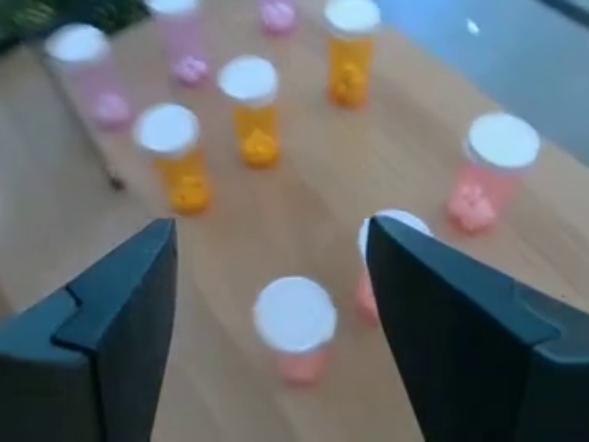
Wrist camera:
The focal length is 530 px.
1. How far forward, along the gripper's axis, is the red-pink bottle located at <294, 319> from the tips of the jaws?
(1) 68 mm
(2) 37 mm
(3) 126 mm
(2)
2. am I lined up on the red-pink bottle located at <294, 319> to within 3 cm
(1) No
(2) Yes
(1)
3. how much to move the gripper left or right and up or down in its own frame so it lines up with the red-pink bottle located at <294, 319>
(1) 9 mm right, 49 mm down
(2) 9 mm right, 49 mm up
(1)
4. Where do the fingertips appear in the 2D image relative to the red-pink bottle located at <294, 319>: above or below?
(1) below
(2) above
(2)
